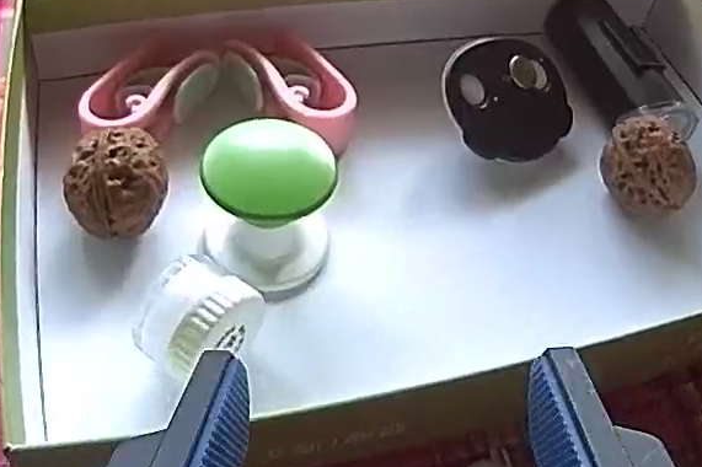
Question: Is the breadth of the green-topped knob at 266,168 smaller than 5.6 cm? Write 1 for yes and 0 for no.
Answer: 1

